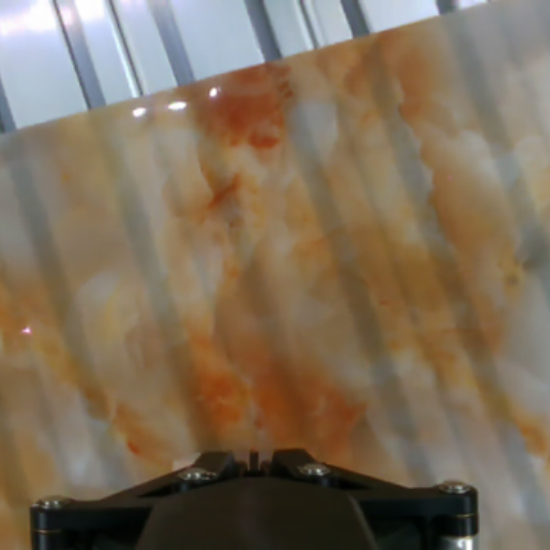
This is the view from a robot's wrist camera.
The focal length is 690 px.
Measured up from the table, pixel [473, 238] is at 0 millimeters.
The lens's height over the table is 294 millimeters.
